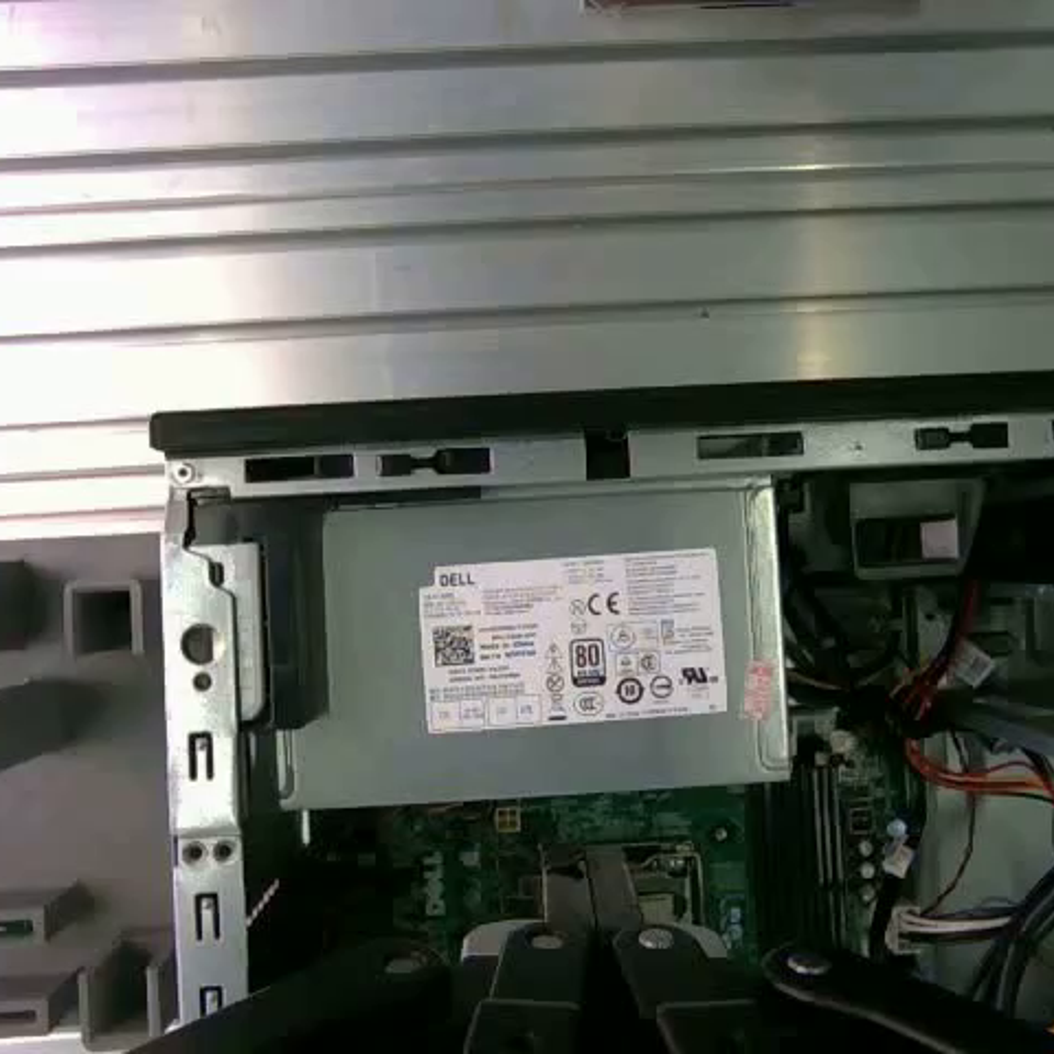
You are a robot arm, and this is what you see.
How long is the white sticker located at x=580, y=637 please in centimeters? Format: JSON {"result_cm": 7.7}
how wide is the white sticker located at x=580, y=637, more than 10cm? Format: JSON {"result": false}
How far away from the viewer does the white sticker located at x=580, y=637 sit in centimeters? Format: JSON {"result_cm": 22.3}
